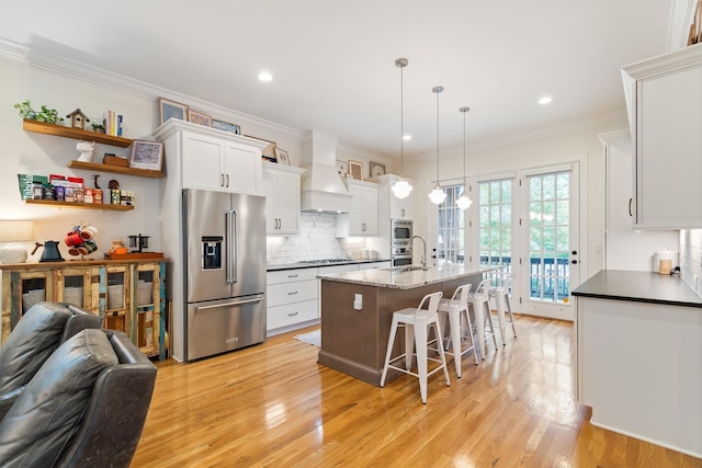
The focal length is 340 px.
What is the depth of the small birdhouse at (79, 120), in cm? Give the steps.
Edge pixels: (66, 119), (89, 119)
Real size ≈ 22.1 cm
Apparent size = 89 − 66 = 23 px
Distance from the camera = focal length × real size / apparent size = 340 × 22.1 / 23 = 326.7 cm
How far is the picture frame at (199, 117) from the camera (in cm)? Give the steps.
Edge pixels: (187, 114), (211, 121)
Real size ≈ 31.0 cm
Apparent size = √((211 − 187)² + (121 − 114)²) = 25 px
Distance from the camera = focal length × real size / apparent size = 340 × 31.0 / 25 = 421.6 cm
